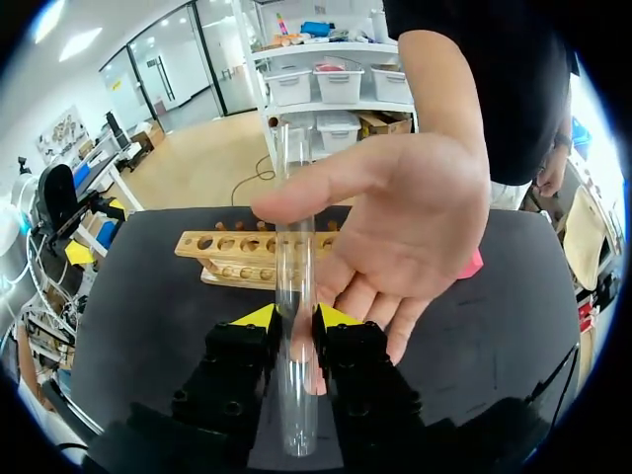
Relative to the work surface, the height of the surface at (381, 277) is 0.130 m.
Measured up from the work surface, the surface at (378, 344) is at 0.173 m.
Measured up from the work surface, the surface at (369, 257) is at 0.143 m.
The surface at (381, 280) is 0.129 m above the work surface.
